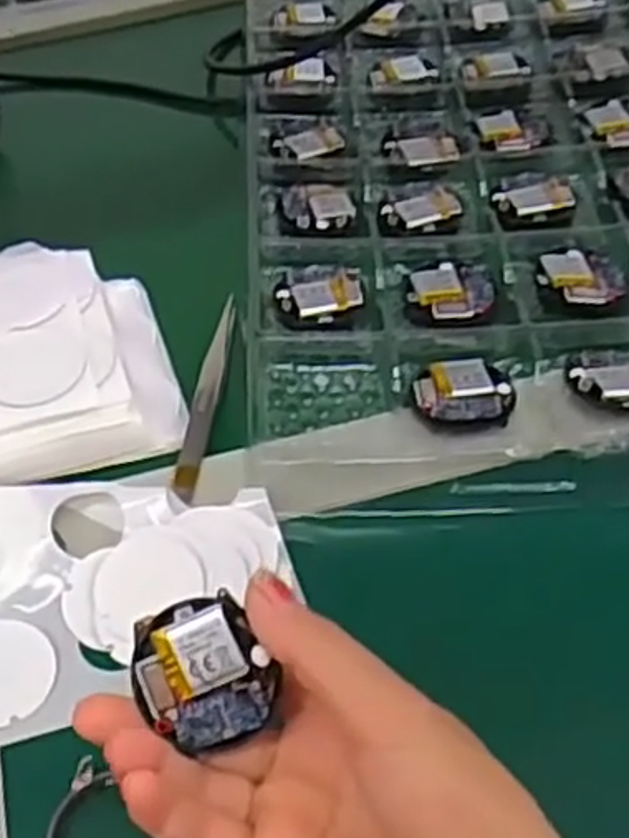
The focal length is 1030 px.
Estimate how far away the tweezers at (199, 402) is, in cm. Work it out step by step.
Opposite edges: (234, 297), (177, 501)
Real span across the view ≈ 9.4 cm
Span in the image = √((234 - 177)² + (501 - 297)²) = 212 px
Distance from the camera = focal length · real span / span in the image = 1030 · 9.4 / 212 = 45.7 cm
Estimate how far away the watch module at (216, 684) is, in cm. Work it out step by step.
Opposite edges: (168, 606), (238, 745)
Real span across the view ≈ 4.5 cm
Span in the image = √((238 - 168)² + (745 - 606)²) = 156 px
Distance from the camera = focal length · real span / span in the image = 1030 · 4.5 / 156 = 29.7 cm
